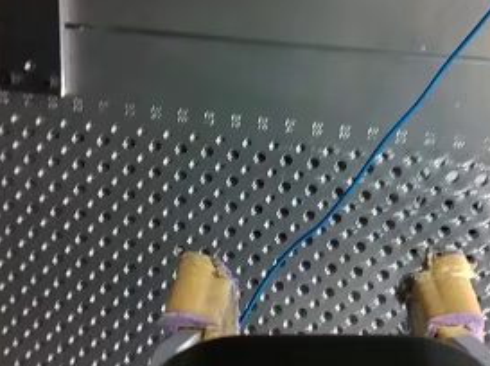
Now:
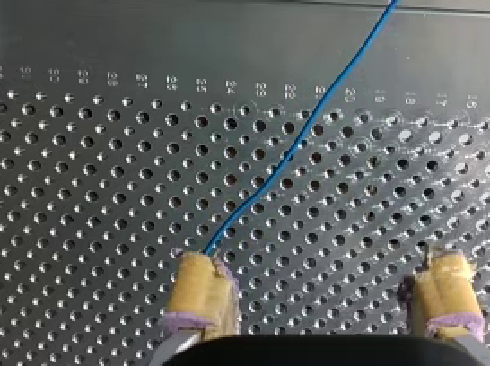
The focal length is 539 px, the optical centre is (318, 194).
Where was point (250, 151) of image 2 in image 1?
[303, 187]
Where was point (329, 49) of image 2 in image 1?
[383, 94]
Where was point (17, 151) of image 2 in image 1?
[89, 179]
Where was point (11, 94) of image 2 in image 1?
[89, 125]
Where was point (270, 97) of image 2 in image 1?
[325, 137]
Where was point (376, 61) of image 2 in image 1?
[426, 107]
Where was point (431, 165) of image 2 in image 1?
[476, 207]
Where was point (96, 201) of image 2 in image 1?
[158, 228]
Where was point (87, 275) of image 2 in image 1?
[143, 296]
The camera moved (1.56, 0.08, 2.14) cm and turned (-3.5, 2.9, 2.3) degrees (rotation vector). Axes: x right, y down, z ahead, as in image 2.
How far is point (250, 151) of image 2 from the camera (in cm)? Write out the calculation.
Same point in image 1: (303, 187)
Lens distortion: small
With the camera's turn undone = (303, 187) rotated by (3.5, -2.9, -2.3) degrees = (275, 155)
Disparity in x = 275 - 250 = 25 px
Pixels from centre = 275 - 318 = -43 px
Depth = (focal length * move right - pixels from centre * move ahead) / disparity = (539 * 1.56 - (-43) * 2.14) / 25 = (840.84 - (-92.02)) / 25 = 932.86 / 25 = 37.3 cm
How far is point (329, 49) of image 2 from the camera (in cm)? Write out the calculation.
Same point in image 1: (383, 94)
Lens distortion: small
With the camera's turn undone = (383, 94) rotated by (3.5, -2.9, -2.3) degrees = (351, 58)
Disparity in x = 351 - 329 = 22 px
Pixels from centre = 351 - 318 = 33 px
Depth = (focal length * move right - pixels from centre * move ahead) / disparity = (539 * 1.56 - 33 * 2.14) / 22 = (840.84 - 70.62) / 22 = 770.22 / 22 = 35.0 cm
